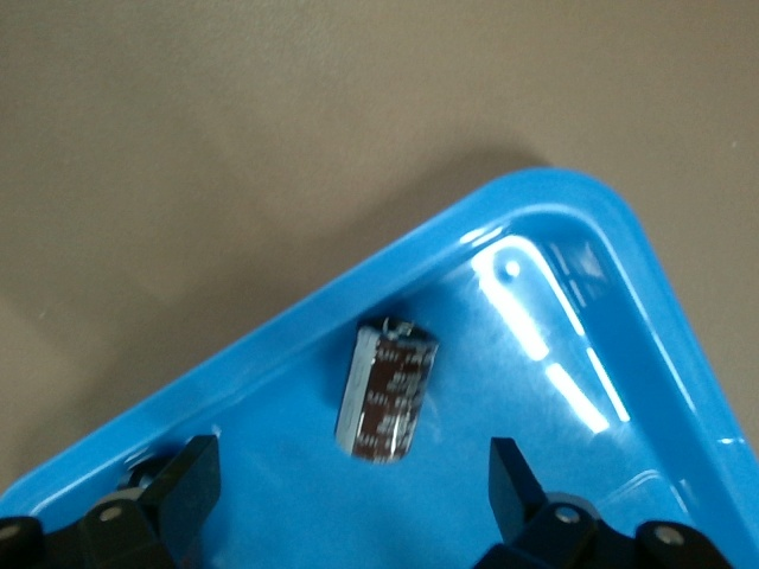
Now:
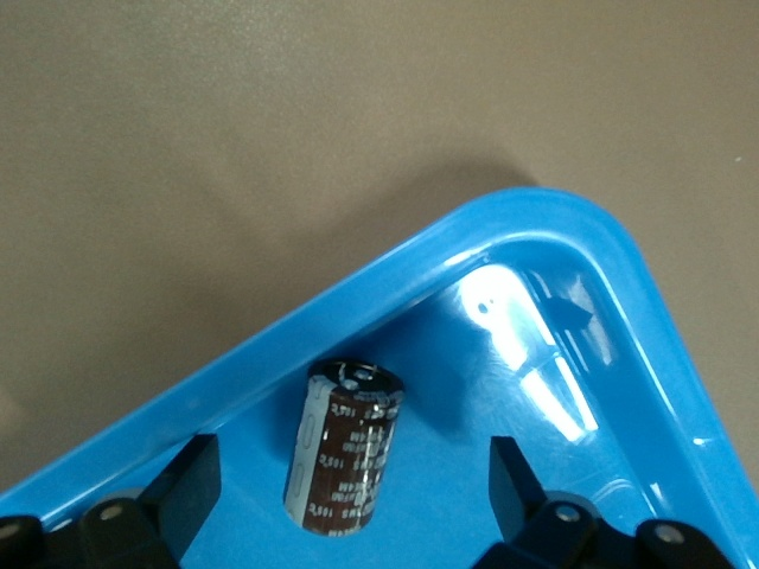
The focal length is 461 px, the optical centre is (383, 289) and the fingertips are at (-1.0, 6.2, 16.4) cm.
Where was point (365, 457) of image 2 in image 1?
[405, 396]
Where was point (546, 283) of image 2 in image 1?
[561, 254]
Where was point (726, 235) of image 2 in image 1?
[725, 214]
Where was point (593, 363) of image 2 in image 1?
[612, 343]
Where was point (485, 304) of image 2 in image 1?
[508, 273]
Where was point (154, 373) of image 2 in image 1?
[224, 331]
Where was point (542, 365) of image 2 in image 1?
[565, 339]
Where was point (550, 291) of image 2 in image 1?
[566, 261]
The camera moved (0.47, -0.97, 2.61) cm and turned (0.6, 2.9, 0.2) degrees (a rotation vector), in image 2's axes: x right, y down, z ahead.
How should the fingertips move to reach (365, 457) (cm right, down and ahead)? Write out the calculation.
Match in image 1: (405, 396)
Lens distortion: small
Corrected for the turn = (405, 396) rotated by (-0.6, -2.9, -0.2) degrees = (382, 401)
Disparity in y = 401 - 457 = -56 px
Pixels from centre = 401 - 289 = 112 px
Depth = (focal length * move down - pixels from centre * move ahead) / disparity = (461 * (-0.97) - 112 * 2.61) / (-56) = (-447.17 - 292.32) / (-56) = -739.49 / (-56) = 13.2 cm
Right of the camera = (x - centre x) * depth / focal length = (365 - 383) * 13.2 / 461 = -0.5 cm
Down from the camera = (y - centre y) * depth / focal length = (457 - 289) * 13.2 / 461 = 4.8 cm
From the fingertips = (right, down, depth) - fingertips = (-0.5, 4.8, 13.2) - (-1.0, 6.2, 16.4) = (0.5, -1.4, -3.2) cm
Between the fingers? maybe
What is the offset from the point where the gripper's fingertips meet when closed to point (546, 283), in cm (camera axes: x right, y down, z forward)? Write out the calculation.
Match in image 1: (561, 254)
Lens distortion: small
Corrected for the turn = (561, 254) rotated by (-0.6, -2.9, -0.2) degrees = (534, 259)
Disparity in y = 259 - 283 = -24 px
Pixels from centre = 259 - 289 = -30 px
Depth = (focal length * move down - pixels from centre * move ahead) / disparity = (461 * (-0.97) - (-30) * 2.61) / (-24) = (-447.17 - (-78.3)) / (-24) = -368.87 / (-24) = 15.4 cm
Right of the camera = (x - centre x) * depth / focal length = (546 - 383) * 15.4 / 461 = 5.4 cm
Down from the camera = (y - centre y) * depth / focal length = (283 - 289) * 15.4 / 461 = -0.2 cm
From the fingertips = (right, down, depth) - fingertips = (5.4, -0.2, 15.4) - (-1.0, 6.2, 16.4) = (6.4, -6.4, -1.0) cm
Between the fingers? no
